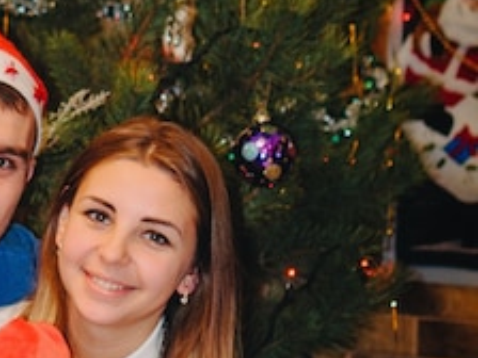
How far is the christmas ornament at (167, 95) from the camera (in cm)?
245.7
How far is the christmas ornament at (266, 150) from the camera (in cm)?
232.8
